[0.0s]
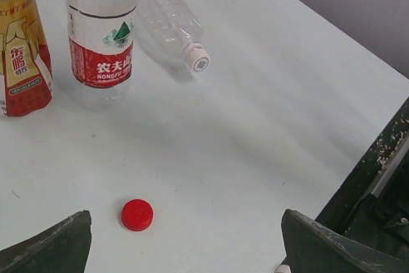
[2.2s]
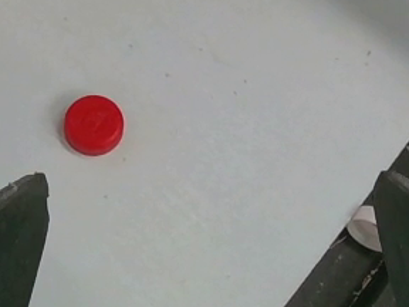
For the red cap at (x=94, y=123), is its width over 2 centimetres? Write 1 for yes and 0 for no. 1
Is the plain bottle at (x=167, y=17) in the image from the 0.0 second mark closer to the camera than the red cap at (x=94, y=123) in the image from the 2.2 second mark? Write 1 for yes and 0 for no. 0
